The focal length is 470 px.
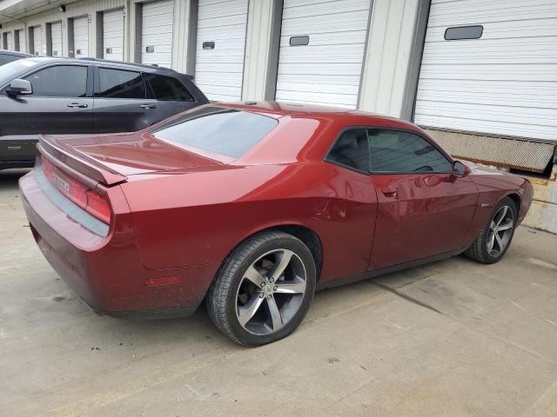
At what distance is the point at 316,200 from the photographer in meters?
2.85

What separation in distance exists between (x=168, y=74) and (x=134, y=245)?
5.16 m

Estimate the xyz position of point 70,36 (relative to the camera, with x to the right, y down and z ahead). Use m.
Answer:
(-8.55, -7.08, 19.31)

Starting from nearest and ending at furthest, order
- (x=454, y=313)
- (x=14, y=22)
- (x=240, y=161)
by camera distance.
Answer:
(x=240, y=161), (x=454, y=313), (x=14, y=22)

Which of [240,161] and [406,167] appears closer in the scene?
[240,161]

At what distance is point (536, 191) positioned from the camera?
6.15m

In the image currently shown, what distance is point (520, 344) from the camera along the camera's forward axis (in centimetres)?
313

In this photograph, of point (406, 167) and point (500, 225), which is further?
point (500, 225)

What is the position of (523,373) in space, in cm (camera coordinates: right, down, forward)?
(146, 98, 279)

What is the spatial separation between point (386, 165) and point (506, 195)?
1.74m

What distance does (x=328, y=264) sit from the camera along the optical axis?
3.10m

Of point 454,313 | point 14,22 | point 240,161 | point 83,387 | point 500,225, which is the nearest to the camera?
point 83,387

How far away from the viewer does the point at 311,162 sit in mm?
2934

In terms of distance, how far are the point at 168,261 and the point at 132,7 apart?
46.1 ft

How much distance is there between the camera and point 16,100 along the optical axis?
552 centimetres

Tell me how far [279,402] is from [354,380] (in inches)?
18.6

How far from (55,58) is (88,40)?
43.8 feet

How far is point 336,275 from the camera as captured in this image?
321 cm

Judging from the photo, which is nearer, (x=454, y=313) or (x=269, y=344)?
(x=269, y=344)

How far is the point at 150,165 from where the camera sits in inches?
101

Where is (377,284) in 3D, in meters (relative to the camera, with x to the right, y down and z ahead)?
(0.82, 0.64, 3.91)

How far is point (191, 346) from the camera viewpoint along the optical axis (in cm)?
278

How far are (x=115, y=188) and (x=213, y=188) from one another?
1.63 feet
